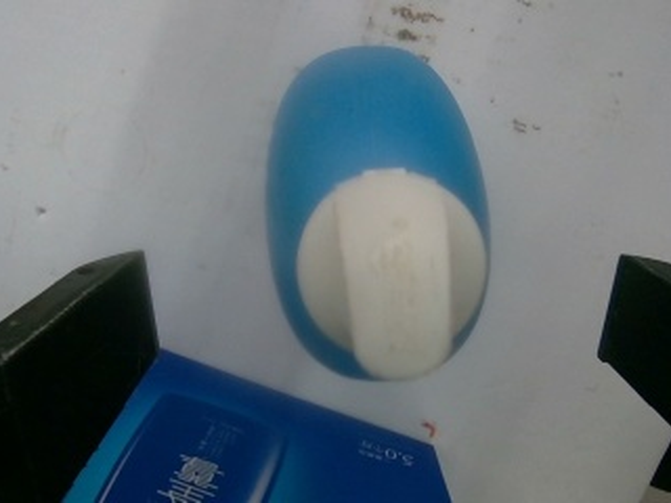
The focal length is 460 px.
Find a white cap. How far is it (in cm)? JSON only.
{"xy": [395, 275], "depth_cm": 7.0}
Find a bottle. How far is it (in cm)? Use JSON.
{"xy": [359, 137], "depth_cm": 9.3}
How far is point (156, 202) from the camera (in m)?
0.265
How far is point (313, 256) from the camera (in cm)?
7.9
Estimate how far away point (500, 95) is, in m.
0.252
